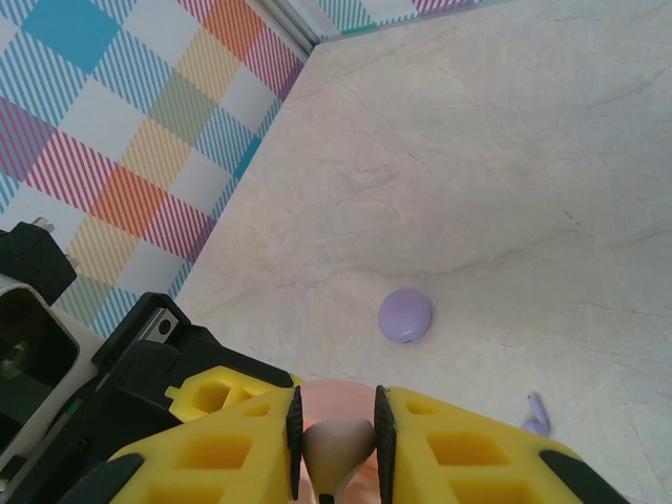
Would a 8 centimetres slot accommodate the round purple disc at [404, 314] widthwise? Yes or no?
yes
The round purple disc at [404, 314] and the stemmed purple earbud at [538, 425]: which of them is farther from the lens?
the round purple disc
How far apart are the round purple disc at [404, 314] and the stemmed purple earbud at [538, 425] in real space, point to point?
130 millimetres
